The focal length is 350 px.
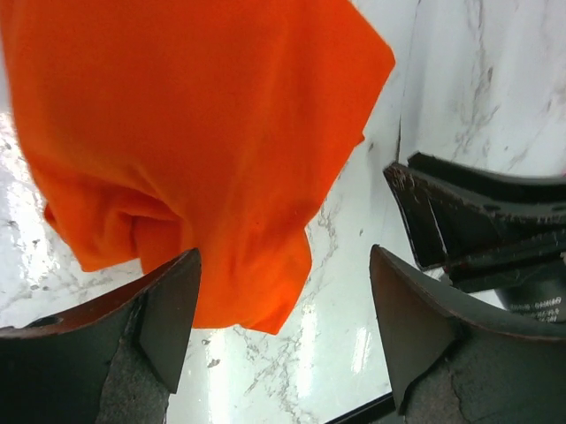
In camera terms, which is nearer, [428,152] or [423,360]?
[423,360]

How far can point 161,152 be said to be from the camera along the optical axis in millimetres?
163

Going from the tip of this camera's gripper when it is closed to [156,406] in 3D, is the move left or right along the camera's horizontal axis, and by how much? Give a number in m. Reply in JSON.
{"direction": "left", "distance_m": 0.036}

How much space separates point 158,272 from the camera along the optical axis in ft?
0.373

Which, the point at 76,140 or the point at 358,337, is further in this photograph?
the point at 358,337

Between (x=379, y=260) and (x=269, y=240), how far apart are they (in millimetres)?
73

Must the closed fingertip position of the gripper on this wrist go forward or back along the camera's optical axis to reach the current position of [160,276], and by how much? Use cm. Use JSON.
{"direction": "back", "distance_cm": 4.0}

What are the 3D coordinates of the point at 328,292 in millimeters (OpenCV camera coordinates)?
(38, 74, 325)

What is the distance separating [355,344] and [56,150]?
32.7 centimetres

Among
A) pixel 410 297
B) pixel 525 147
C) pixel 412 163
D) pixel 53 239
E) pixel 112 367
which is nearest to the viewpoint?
pixel 112 367

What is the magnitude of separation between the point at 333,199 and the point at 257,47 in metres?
0.151

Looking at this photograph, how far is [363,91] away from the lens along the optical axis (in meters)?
0.208

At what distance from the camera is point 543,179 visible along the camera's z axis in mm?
226

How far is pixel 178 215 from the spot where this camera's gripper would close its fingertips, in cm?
6.2

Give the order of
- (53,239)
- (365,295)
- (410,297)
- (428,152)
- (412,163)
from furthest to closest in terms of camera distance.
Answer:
1. (365,295)
2. (428,152)
3. (412,163)
4. (53,239)
5. (410,297)

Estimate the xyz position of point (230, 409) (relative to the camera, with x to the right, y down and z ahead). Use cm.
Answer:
(-5.3, 17.9, 31.4)

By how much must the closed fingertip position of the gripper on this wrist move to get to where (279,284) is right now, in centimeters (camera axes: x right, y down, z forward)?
(-0.3, 2.4, 5.8)

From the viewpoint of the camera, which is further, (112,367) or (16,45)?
(16,45)

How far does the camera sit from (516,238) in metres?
0.200

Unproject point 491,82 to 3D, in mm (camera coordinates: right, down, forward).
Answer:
(201, -129, 339)

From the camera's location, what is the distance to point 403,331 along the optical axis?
107 millimetres

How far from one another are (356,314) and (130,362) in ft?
0.992

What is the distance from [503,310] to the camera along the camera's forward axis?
0.084 m

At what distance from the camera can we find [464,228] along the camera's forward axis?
22.7cm

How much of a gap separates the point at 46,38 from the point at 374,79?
16.9 centimetres

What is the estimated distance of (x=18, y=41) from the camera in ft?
0.489

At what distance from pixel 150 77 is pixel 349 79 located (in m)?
0.109
